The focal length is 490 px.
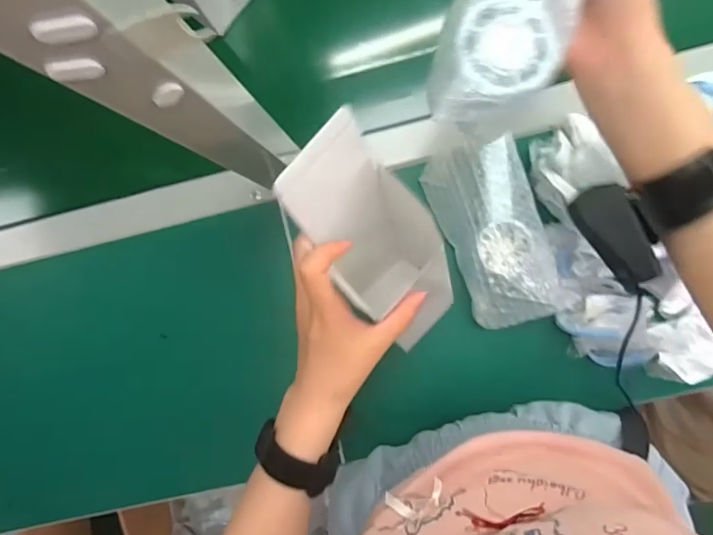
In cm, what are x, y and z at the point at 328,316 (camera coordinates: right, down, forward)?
(-1.8, 3.3, 32.6)

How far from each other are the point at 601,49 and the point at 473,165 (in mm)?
172

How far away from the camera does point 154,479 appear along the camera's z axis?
22.18 inches

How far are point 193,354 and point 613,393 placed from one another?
47.6 cm

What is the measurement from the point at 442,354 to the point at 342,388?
0.201 m

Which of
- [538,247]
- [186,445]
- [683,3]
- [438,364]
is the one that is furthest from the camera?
[683,3]

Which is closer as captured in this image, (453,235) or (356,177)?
(356,177)

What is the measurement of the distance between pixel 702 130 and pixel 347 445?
1.409 feet

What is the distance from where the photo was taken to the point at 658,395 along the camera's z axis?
1.650 ft

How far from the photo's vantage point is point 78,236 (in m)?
0.874

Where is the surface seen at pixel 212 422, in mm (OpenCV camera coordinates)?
(-179, 193, 614)

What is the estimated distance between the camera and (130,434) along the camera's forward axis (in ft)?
1.831

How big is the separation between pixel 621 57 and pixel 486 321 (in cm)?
25.7

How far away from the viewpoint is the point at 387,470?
0.459 metres

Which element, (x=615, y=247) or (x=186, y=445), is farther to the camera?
(x=186, y=445)

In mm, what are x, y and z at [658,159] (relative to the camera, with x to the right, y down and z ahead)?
(182, -65, 297)

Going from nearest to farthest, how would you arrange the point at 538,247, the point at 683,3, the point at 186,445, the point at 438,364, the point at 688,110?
the point at 688,110
the point at 538,247
the point at 438,364
the point at 186,445
the point at 683,3

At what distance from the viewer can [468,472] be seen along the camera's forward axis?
13.05 inches

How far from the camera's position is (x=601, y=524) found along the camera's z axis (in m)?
0.212

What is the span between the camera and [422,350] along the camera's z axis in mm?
524

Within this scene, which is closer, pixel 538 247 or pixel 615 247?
pixel 615 247

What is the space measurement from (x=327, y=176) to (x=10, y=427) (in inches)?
21.31

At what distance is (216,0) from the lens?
0.486 m
